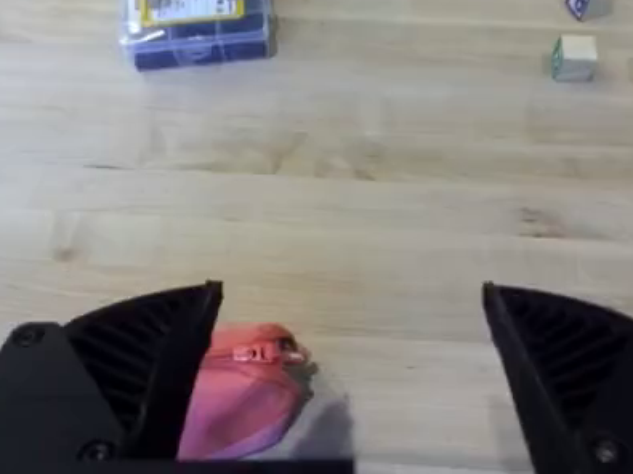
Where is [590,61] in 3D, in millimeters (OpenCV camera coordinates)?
(241, -155, 504)

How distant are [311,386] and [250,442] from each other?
7.5 cm

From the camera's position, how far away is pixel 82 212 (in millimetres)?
498

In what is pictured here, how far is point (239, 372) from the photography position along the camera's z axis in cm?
36.0

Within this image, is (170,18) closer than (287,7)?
Yes

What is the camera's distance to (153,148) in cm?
52.3

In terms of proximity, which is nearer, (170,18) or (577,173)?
(577,173)

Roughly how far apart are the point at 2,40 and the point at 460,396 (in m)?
0.539

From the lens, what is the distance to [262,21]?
0.537 meters

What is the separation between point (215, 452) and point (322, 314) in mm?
133

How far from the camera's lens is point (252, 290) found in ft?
1.507

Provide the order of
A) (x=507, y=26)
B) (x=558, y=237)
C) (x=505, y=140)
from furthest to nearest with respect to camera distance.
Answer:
1. (x=507, y=26)
2. (x=505, y=140)
3. (x=558, y=237)

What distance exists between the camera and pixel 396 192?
1.607 feet

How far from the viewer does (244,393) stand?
0.358 metres

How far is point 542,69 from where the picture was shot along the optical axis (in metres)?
0.538

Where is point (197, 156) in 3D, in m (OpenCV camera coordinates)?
(-0.102, -0.070, 0.516)

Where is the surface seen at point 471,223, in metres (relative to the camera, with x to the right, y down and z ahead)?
(0.127, -0.011, 0.473)

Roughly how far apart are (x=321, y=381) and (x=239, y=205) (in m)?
0.162

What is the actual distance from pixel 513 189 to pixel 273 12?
0.295 m

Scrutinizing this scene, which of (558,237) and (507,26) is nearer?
(558,237)

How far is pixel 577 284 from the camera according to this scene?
0.446 meters

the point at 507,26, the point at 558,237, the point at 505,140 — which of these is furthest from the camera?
the point at 507,26

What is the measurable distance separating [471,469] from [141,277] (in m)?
0.285
